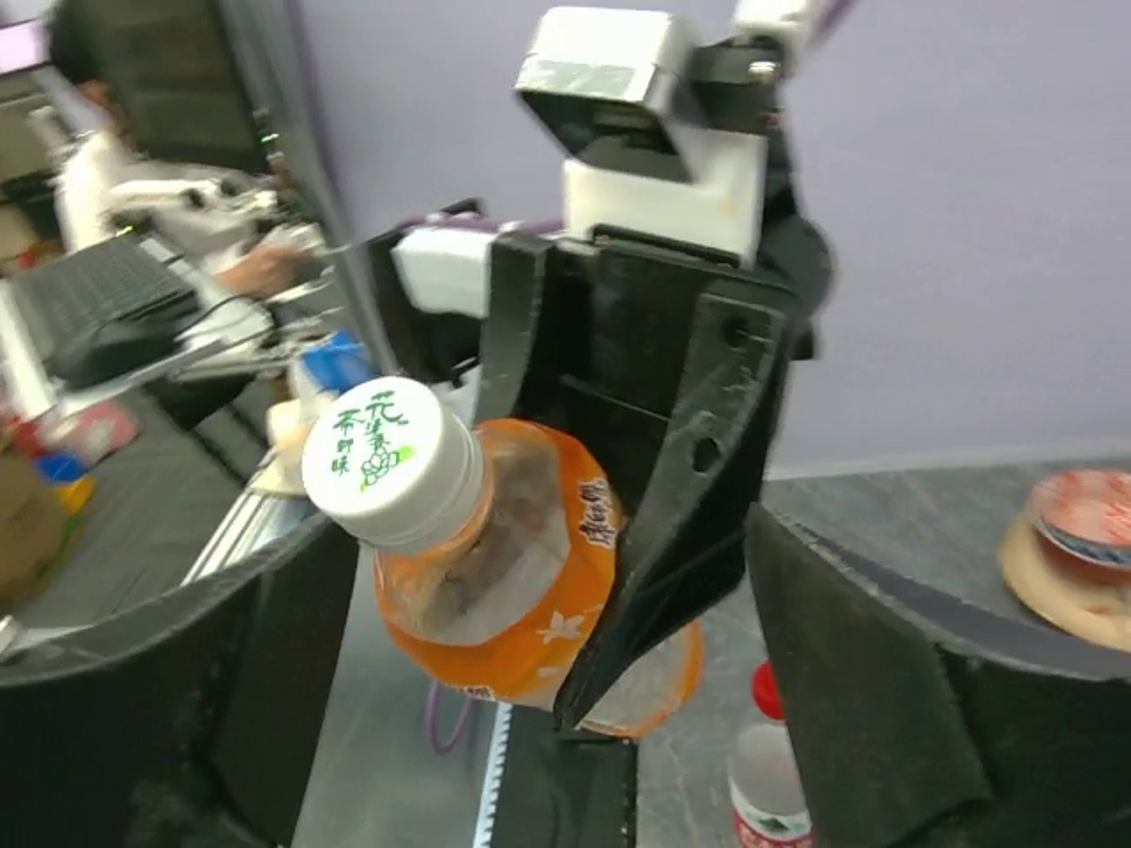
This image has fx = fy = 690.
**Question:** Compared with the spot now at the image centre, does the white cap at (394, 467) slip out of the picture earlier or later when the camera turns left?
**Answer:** later

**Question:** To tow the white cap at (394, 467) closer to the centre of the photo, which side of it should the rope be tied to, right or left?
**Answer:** right

